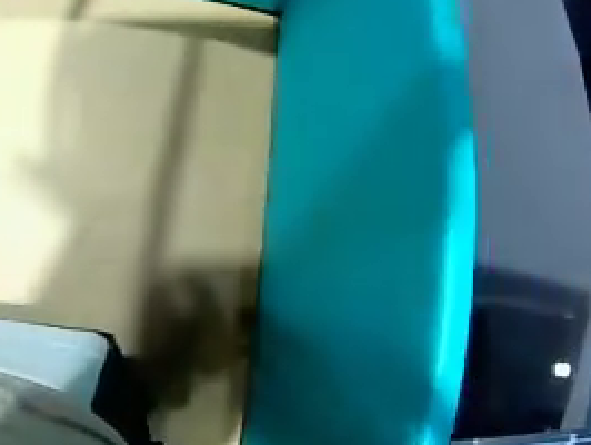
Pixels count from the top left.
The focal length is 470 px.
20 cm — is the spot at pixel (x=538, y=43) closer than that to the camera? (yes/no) No
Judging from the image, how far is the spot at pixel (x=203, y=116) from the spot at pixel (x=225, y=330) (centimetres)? 10.1 cm
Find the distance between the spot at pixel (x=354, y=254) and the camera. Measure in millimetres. 132 mm
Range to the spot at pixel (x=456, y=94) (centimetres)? 10.0 cm
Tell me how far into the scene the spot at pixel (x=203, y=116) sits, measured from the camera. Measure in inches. 8.6 in
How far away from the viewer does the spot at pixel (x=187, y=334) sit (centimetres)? 20.1 cm
